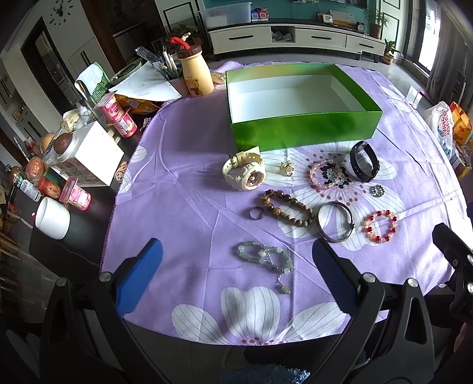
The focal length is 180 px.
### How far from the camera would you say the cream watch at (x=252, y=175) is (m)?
0.259 m.

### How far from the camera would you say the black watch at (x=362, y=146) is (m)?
0.257 m.

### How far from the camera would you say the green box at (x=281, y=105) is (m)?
0.361 m.

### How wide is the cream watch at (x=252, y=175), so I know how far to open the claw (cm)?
5.9 cm.

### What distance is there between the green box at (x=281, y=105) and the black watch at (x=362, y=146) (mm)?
192 mm.

